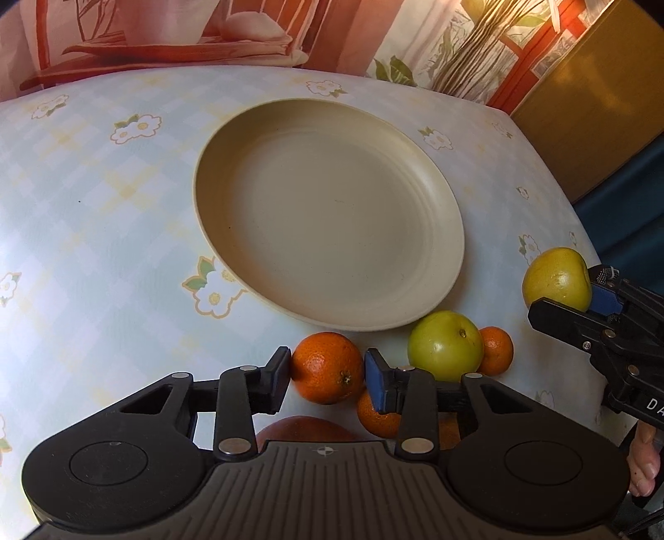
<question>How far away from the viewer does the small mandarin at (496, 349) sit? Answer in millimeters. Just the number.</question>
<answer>183</answer>
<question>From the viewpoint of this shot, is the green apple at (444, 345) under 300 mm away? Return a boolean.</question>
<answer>True</answer>
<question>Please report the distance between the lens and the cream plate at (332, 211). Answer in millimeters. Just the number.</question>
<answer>216</answer>
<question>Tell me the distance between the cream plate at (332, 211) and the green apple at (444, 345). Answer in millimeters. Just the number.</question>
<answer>118</answer>
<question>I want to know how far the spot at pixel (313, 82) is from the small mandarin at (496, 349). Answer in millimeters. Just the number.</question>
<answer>312</answer>
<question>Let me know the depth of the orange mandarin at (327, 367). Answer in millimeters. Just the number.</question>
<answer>134</answer>
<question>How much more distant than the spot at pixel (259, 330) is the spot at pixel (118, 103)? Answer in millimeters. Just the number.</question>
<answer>34</answer>
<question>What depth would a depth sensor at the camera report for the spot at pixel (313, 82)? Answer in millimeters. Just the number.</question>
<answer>292</answer>
